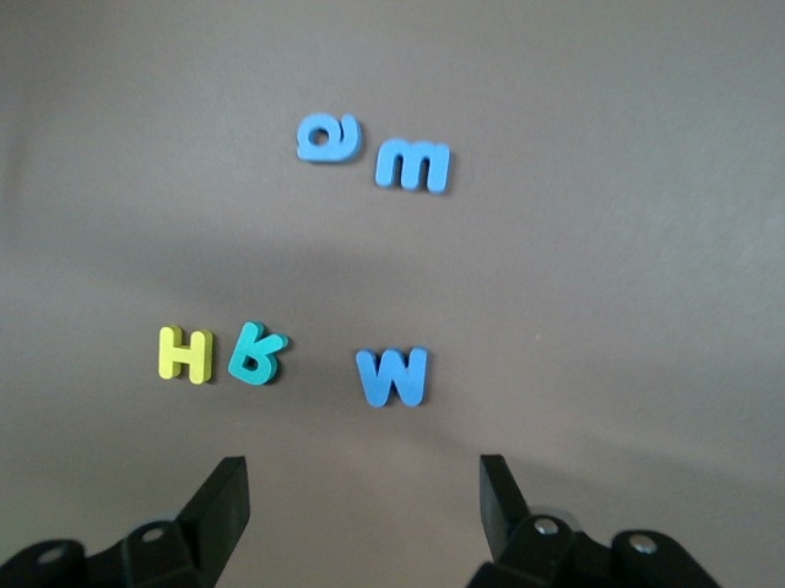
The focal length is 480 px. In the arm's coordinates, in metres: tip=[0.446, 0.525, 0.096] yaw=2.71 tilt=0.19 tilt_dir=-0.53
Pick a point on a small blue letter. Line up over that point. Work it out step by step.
Small blue letter: pixel (394, 373)
Where the gripper would land: (406, 390)
Offset right in the picture ≈ -0.006 m
Offset up in the picture ≈ 0.009 m
Picture right, in the arm's axes = (cos(yaw), sin(yaw)) = (cos(2.71), sin(2.71)) = (-0.908, 0.418)
Picture up, in the arm's axes = (-sin(yaw), cos(yaw)) = (-0.418, -0.908)
Move = offset right · picture right + offset up · picture up = -0.006 · (-0.908, 0.418) + 0.009 · (-0.418, -0.908) = (0.002, -0.011) m
Goal = tip + move = (0.446, 0.525) + (0.002, -0.011) = (0.448, 0.514) m
Length of the move = √(0.002² + (-0.011)²) = 0.011 m
Lined up before moving (within 0.02 m)? 0.011 < 0.02, so yes
